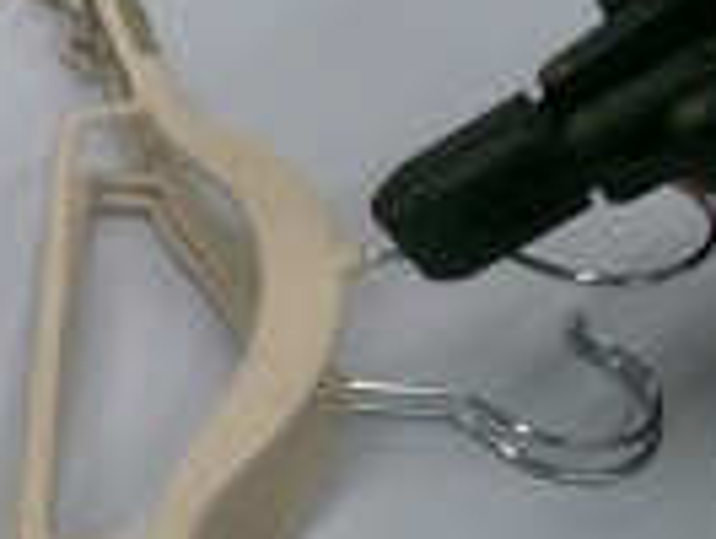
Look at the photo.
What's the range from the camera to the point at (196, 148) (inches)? 13.1 inches
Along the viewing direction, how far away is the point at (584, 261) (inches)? 13.8 inches
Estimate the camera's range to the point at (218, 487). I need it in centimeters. 24.9 centimeters
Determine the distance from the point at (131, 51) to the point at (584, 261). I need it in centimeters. 15.4 centimeters
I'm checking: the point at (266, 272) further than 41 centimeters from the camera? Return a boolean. false
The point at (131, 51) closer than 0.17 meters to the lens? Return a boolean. false
